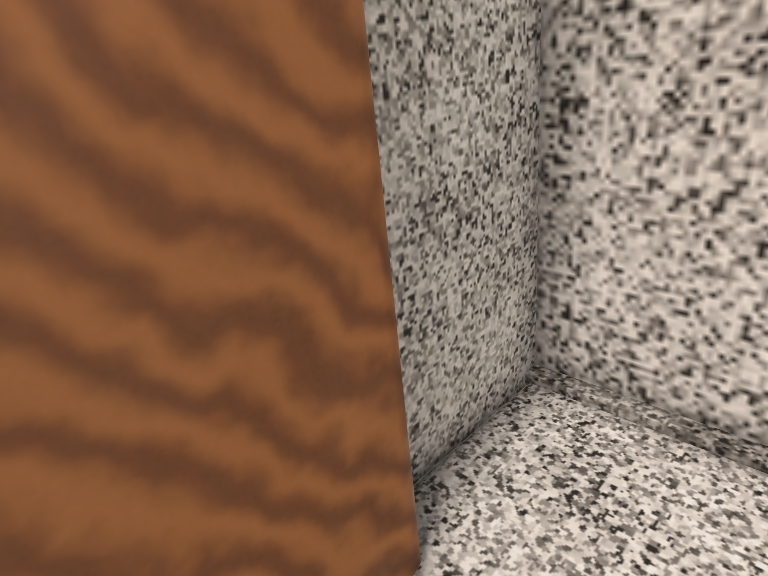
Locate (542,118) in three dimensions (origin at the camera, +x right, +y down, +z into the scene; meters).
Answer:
(0.135, -0.144, 0.473)

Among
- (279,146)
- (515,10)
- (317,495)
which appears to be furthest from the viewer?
(515,10)

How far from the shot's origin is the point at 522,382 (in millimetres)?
566

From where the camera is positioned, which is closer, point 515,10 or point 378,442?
point 378,442

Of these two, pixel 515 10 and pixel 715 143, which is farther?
pixel 515 10

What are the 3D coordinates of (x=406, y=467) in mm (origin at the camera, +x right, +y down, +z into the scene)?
(14, 112, 346)

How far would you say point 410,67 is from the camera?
1.155ft

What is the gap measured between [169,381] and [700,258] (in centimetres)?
39.1

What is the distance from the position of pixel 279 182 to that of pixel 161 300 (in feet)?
0.219

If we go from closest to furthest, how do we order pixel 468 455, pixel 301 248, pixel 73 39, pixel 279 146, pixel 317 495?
1. pixel 73 39
2. pixel 279 146
3. pixel 301 248
4. pixel 317 495
5. pixel 468 455

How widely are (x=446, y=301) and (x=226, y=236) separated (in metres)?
0.249

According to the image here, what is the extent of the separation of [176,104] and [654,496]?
42.1 cm

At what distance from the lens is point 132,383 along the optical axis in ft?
0.669

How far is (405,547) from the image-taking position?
1.195ft

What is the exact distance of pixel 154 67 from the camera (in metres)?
0.184

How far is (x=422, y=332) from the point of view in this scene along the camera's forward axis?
425mm

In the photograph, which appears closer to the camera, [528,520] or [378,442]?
[378,442]

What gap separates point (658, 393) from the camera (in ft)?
1.611

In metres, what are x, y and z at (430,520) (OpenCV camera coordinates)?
(0.035, 0.176, 0.420)

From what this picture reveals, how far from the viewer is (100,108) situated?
176 millimetres

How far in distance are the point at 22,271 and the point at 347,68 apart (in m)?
0.149

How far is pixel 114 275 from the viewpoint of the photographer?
0.190m

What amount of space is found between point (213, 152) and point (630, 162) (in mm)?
347
